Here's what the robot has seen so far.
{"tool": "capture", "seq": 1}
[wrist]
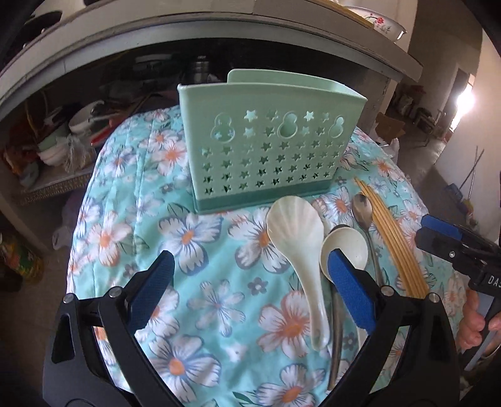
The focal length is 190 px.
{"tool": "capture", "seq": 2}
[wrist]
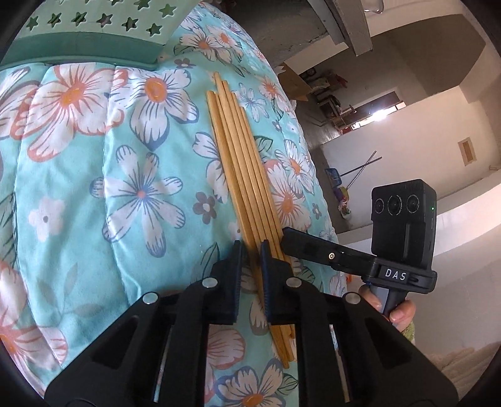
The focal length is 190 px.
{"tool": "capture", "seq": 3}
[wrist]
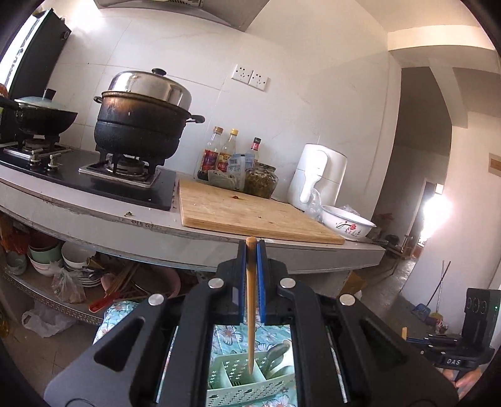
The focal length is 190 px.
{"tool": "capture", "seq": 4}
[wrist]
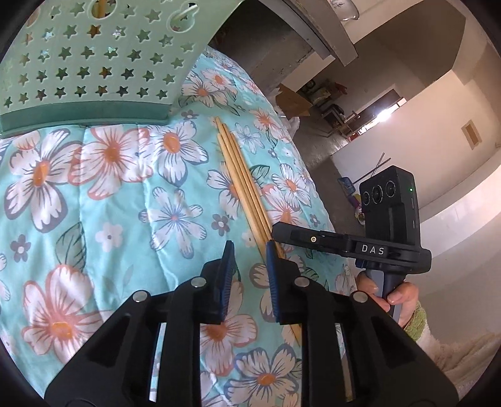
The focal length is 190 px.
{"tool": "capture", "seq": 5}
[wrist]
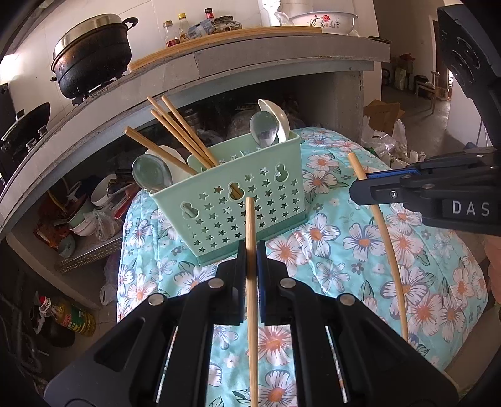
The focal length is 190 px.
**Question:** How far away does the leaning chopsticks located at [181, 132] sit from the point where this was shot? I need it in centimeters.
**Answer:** 22.2

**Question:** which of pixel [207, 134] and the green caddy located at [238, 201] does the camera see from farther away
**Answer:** pixel [207, 134]

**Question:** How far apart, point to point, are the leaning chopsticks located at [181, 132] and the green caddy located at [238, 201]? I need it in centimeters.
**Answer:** 11.3

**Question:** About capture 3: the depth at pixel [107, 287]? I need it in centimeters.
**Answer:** 41.0

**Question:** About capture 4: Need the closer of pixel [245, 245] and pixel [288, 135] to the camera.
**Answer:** pixel [245, 245]

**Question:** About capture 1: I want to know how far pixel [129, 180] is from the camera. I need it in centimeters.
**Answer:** 22.0

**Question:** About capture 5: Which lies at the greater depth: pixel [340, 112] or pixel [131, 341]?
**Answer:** pixel [340, 112]

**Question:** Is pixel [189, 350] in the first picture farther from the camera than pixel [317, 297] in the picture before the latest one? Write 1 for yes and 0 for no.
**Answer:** 1

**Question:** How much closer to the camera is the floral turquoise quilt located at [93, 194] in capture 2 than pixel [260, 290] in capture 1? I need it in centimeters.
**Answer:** 10.2

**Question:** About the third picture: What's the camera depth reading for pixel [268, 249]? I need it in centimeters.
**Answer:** 38.0

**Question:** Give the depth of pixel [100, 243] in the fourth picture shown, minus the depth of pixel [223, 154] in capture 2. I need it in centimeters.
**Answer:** -4.2

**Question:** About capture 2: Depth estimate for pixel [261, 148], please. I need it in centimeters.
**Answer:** 16.6

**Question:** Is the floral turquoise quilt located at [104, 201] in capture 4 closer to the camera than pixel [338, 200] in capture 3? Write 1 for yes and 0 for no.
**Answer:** 1

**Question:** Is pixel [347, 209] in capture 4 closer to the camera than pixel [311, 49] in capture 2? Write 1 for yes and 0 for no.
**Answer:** 0

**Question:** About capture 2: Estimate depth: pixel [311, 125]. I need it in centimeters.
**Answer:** 251.1

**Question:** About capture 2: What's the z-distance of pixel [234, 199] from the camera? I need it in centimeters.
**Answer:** 12.6

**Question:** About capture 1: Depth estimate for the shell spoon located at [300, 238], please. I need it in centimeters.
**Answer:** 20.2

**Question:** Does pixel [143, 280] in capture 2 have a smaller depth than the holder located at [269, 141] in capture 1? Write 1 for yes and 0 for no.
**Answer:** 1

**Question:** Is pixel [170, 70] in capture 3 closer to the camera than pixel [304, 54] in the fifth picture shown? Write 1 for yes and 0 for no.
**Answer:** 0

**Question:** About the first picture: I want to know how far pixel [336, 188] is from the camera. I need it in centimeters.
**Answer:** 25.6

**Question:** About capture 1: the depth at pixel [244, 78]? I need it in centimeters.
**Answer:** 17.6

